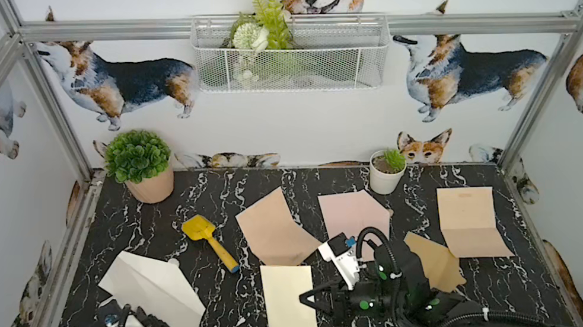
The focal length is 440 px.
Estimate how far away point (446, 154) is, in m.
1.266
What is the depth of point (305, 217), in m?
1.135
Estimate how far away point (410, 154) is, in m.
1.260
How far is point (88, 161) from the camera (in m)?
1.240
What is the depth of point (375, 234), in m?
0.674
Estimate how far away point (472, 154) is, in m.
1.271
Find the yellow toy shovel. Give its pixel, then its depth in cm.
(198, 227), 108.9 cm
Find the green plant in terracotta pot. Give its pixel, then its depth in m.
(139, 160), 1.036 m
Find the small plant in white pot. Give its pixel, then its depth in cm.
(387, 166), 113.1 cm
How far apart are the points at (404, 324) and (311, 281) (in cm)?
18.5
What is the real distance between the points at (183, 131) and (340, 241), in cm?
63.0
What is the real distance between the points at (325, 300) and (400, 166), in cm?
40.3
